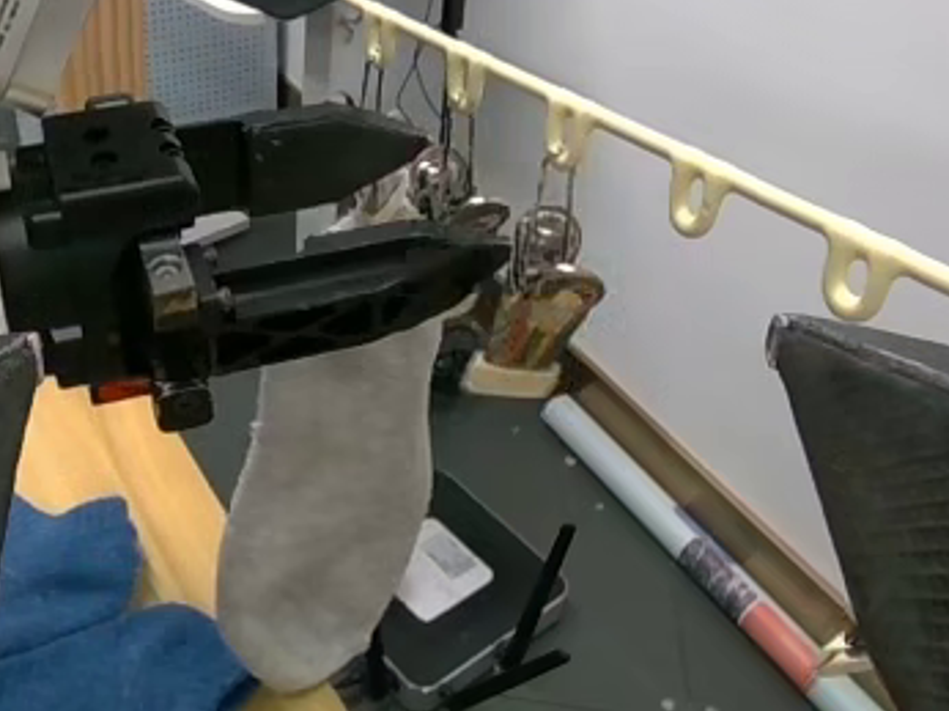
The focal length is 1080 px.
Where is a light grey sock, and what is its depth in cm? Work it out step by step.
Position in the image: (333, 470)
Endpoints: (238, 484), (424, 517)
Span in the image = √((424 - 238)² + (517 - 484)²) = 189 px
Real span ≈ 5.6 cm
Distance from the camera = focal length × real span / span in the image = 1080 × 5.6 / 189 = 32.0 cm
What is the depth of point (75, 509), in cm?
44.1
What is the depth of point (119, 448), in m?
0.483
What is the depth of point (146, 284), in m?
0.203
